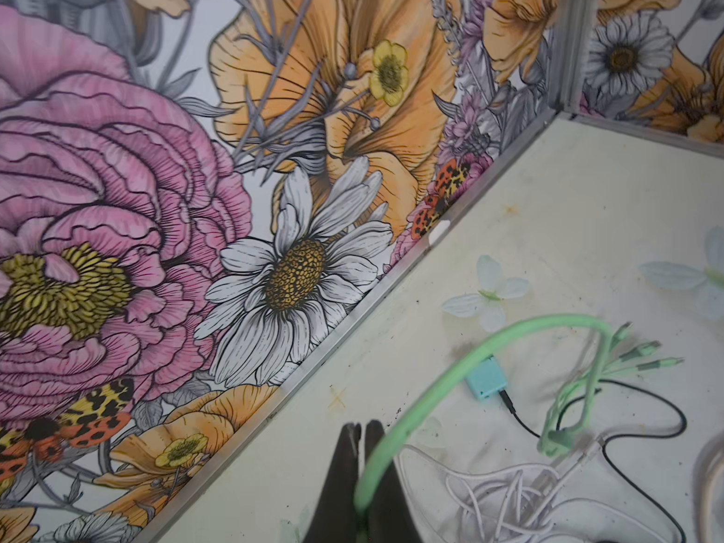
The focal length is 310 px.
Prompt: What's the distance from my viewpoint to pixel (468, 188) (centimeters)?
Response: Pixel (468, 188) has a depth from the camera of 56.8 centimeters.

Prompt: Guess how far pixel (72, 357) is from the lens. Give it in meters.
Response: Relative to the camera, pixel (72, 357) sits at a depth of 0.300 meters.

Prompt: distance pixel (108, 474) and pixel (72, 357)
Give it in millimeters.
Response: The actual distance between pixel (108, 474) and pixel (72, 357) is close to 191 millimeters.

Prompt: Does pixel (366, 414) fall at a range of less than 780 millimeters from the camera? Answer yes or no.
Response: yes

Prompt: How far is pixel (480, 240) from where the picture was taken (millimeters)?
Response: The depth of pixel (480, 240) is 489 millimeters.

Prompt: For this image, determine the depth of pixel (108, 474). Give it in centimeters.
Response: The distance from the camera to pixel (108, 474) is 39.6 centimeters.

